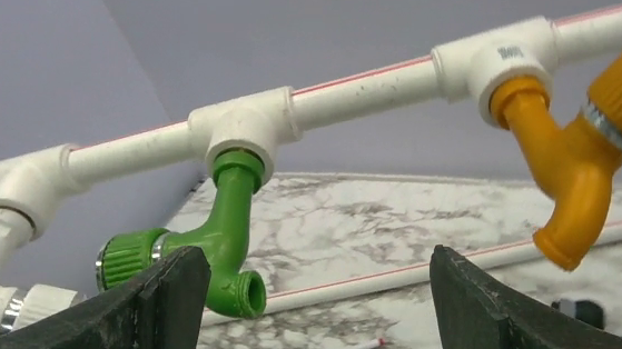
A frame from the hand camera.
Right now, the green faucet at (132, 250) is 10.8cm from the gripper tips.
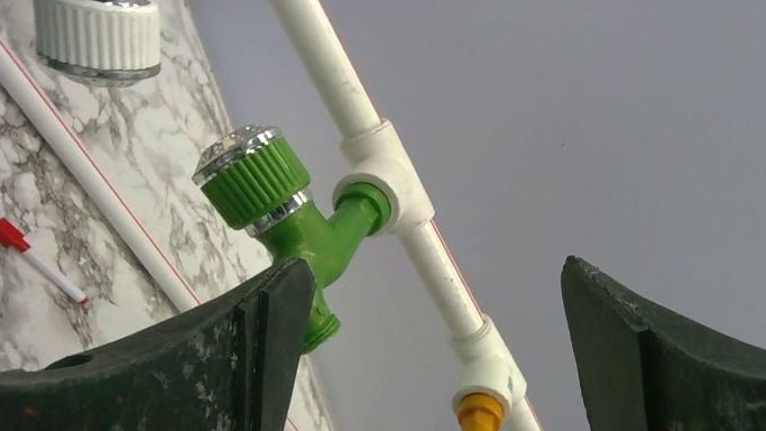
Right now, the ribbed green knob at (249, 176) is 7.9cm from the gripper tips.
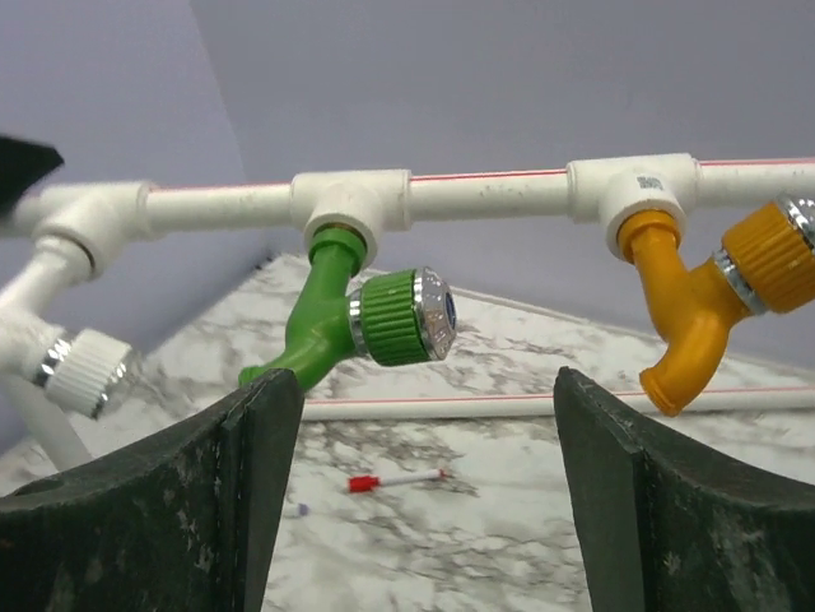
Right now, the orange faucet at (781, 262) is 12.8cm from the gripper tips.
